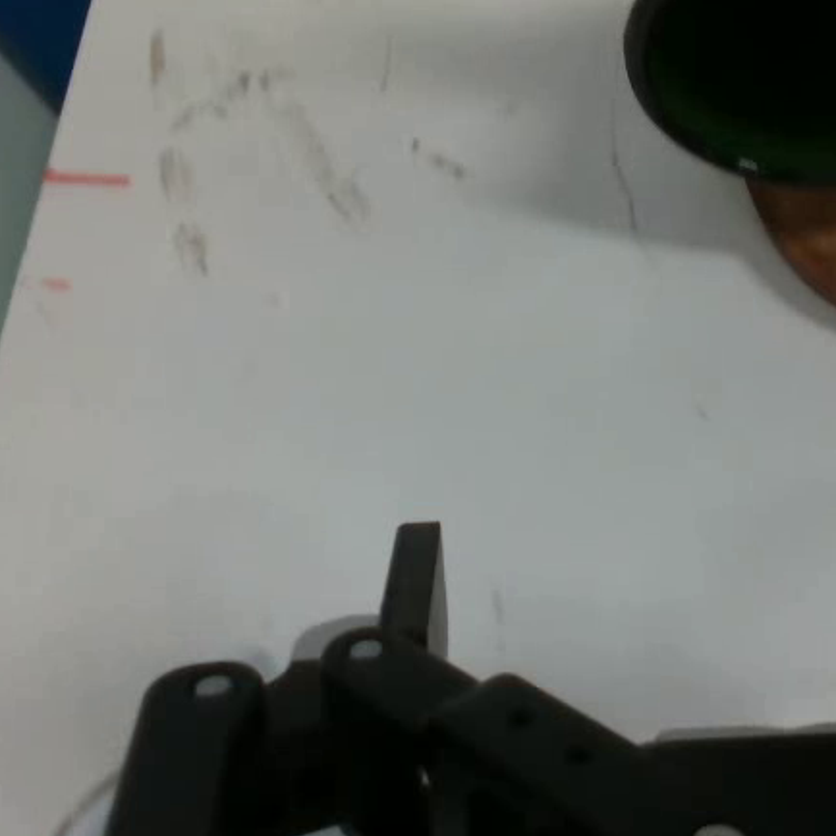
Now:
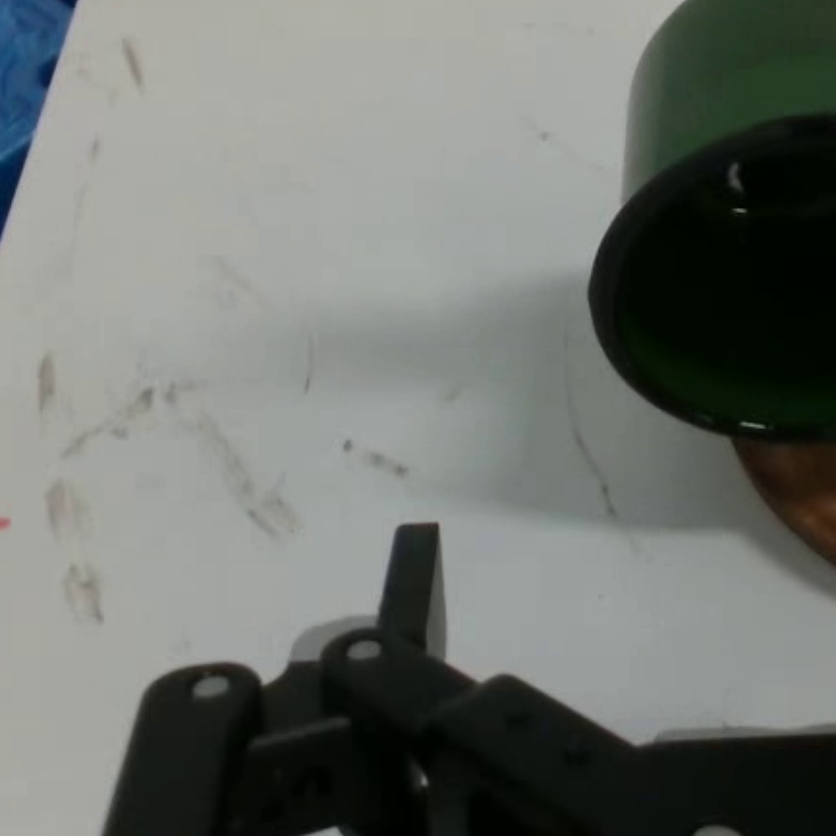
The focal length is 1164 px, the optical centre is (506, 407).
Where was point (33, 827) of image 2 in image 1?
[153, 427]
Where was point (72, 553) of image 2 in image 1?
[181, 214]
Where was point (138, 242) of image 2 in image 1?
out of view
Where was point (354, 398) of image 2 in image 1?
[423, 101]
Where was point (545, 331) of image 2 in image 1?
[599, 54]
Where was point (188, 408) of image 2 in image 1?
[279, 95]
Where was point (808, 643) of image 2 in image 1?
[777, 352]
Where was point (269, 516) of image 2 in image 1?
[345, 200]
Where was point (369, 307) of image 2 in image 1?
[443, 15]
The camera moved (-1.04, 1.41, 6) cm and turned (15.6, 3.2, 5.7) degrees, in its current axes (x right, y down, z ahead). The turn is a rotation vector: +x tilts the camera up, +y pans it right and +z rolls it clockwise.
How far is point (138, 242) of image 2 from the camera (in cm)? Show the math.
Same point in image 1: out of view, so can't triangulate
Depth ≈ 41.5 cm
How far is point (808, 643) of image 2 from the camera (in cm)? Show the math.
Same point in image 1: (777, 352)
Lens distortion: small
With the camera's turn undone = (777, 352) rotated by (-15.6, -3.2, -5.7) degrees = (723, 648)
Parallax in x = 723 - 808 = -85 px
Pixels from centre = 723 - 506 = 217 px
Depth = (focal length × move right - pixels from centre × move ahead) / parallax = (1164 × (-1.04) - 217 × 6) / (-85) = (-1210.56 - 1302) / (-85) = -2512.56 / (-85) = 29.6 cm
